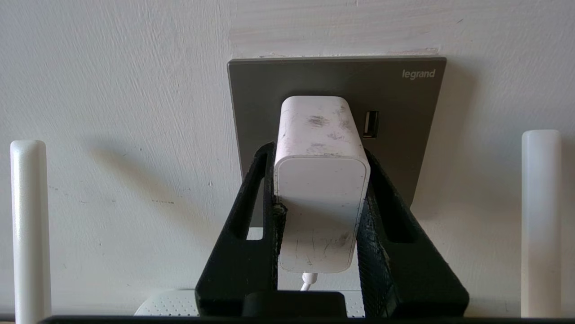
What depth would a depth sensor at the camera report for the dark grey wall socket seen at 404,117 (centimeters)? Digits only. 11.5
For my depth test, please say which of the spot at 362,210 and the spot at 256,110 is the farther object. spot at 256,110
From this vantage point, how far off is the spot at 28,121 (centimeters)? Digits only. 13.5
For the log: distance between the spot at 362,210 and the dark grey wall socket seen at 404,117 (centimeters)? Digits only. 4.7
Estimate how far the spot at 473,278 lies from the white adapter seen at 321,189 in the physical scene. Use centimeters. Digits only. 15.2
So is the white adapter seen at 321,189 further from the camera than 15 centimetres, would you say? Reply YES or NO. NO
